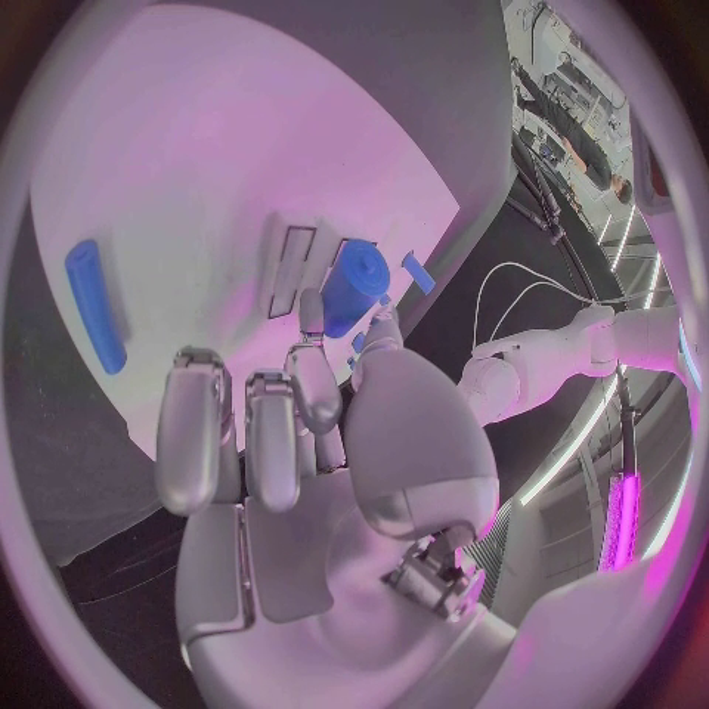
How far does point (364, 192) lie from the point of view of this shot? No need to be exact.
Answer: 119mm
Distance between point (440, 276) and point (353, 163) please
No need to be exact.
Answer: 434mm
Can you see whether point (440, 276) or point (353, 163) is farther from the camera?
Answer: point (440, 276)
I want to know how far point (461, 273) is from the camera. No need to be exact.
Answer: 591mm
Nearer to camera: point (463, 302), or point (175, 315)?
Answer: point (175, 315)
distance camera point (242, 238)
No need to be exact.
Answer: 86mm
How far is it from point (463, 302) over to point (461, 273)? No need to be exact.
Answer: 83mm
